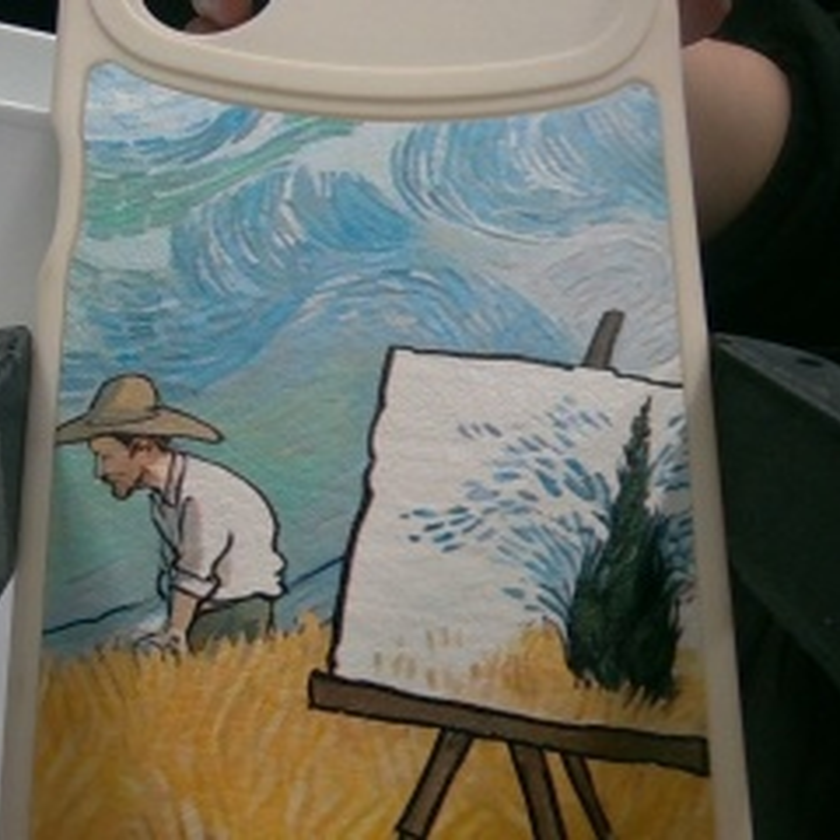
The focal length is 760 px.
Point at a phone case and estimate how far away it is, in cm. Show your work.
Position in the image: (372, 607)
Edge pixels: (33, 420), (708, 420)
Apparent span = 708 - 33 = 675 px
Actual span ≈ 7.6 cm
Depth = focal length * actual span / apparent span = 760 * 7.6 / 675 = 8.6 cm
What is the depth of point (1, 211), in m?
0.222
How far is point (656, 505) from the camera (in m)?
0.082
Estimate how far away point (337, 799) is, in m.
0.074
